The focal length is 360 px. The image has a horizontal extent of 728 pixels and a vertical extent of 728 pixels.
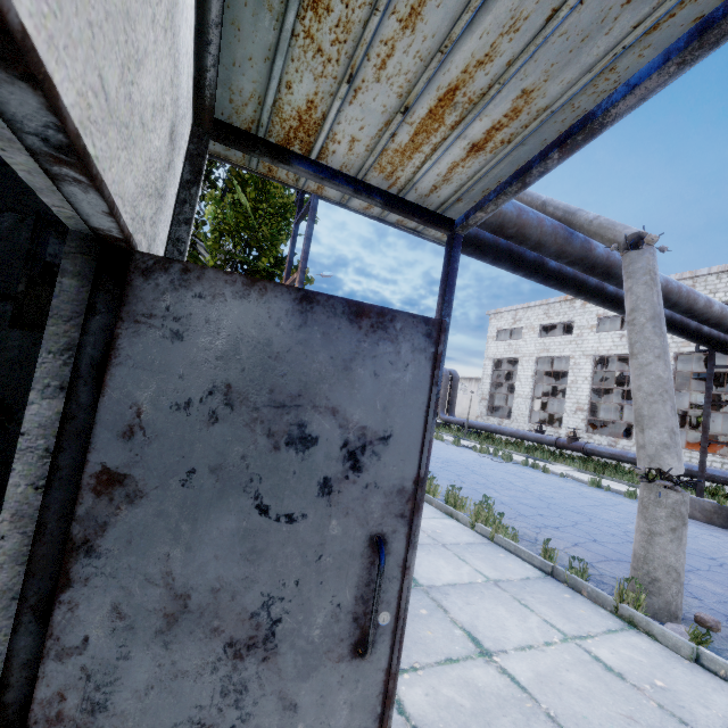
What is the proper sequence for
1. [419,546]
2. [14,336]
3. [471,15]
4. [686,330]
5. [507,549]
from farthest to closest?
[686,330] → [507,549] → [419,546] → [14,336] → [471,15]

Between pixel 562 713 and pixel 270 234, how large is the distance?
24.0 ft

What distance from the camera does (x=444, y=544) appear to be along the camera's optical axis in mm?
5195

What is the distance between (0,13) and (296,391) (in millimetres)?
1069

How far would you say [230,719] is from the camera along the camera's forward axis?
1.24m

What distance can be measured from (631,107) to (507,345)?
104 ft

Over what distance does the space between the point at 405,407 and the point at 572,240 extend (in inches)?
245

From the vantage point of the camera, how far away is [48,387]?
1187 mm

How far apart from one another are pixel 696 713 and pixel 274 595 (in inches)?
140

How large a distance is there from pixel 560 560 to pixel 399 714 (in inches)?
162

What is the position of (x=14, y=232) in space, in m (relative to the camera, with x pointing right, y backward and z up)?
(-2.44, -2.54, 0.92)

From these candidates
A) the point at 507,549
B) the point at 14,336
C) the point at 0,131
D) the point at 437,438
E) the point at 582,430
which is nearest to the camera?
the point at 0,131

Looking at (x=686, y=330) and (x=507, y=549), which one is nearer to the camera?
(x=507, y=549)

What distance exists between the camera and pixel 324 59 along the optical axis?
135 centimetres

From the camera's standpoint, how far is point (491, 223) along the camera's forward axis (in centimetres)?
564

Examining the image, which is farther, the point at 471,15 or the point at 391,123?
the point at 391,123

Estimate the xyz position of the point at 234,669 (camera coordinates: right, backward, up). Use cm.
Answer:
(-44, -125, -105)

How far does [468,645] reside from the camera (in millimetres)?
3035

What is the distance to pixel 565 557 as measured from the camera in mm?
5449

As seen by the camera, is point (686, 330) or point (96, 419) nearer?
point (96, 419)

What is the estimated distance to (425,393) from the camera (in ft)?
4.82

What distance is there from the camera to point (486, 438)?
80.5 feet

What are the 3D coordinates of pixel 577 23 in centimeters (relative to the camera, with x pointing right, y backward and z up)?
(69, -117, 110)
